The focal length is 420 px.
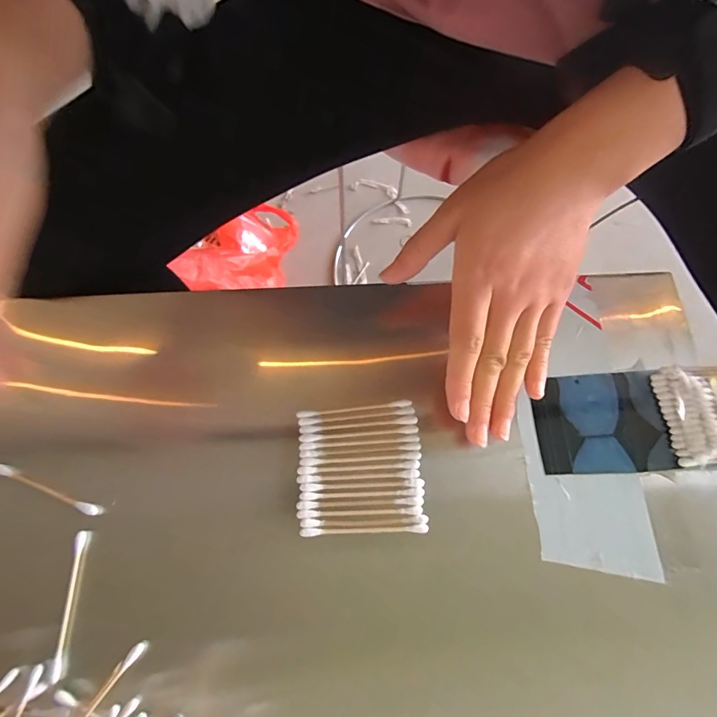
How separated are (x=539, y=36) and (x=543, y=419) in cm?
23.9

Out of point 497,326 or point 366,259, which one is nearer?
point 497,326

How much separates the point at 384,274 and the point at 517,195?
8.6cm

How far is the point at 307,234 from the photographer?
2.644 feet

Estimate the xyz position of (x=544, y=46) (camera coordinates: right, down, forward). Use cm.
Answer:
(11.7, -19.6, 26.6)

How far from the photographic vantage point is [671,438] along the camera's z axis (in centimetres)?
26.1

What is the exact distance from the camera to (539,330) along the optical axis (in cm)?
25.2

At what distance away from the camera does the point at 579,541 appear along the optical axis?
0.242 m

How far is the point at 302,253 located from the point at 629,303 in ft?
1.994

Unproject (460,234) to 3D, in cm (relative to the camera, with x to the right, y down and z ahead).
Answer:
(5.7, -7.0, 23.9)

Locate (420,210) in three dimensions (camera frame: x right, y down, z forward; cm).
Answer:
(12.7, -30.4, 87.4)

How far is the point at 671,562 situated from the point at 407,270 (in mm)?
226

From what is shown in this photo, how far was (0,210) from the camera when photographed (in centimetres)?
15.7

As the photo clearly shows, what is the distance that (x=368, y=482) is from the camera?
0.251 metres

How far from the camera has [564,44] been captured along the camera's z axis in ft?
0.859

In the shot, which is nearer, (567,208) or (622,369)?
(567,208)

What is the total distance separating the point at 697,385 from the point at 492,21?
26.1cm

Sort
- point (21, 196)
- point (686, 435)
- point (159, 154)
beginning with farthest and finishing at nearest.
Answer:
point (159, 154) → point (686, 435) → point (21, 196)

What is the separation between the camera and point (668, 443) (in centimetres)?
26.1

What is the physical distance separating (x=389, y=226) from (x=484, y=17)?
0.587 metres

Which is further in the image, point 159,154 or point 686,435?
point 159,154

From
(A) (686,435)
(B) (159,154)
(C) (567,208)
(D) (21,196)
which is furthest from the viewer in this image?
(B) (159,154)

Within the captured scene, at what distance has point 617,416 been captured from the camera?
26.8 centimetres
